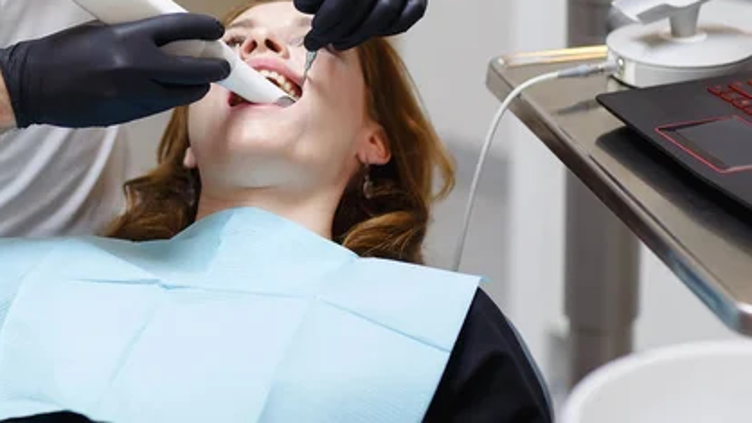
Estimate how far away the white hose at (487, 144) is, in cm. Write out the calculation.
Opposite edges: (614, 62), (451, 270)
Actual span ≈ 18.2 cm
Span in pixels = √((614 − 451)² + (270 − 62)²) = 264 px
Focal length ≈ 2480 px
Depth = focal length × actual span ÷ span in pixels = 2480 × 18.2 ÷ 264 = 171.0 cm
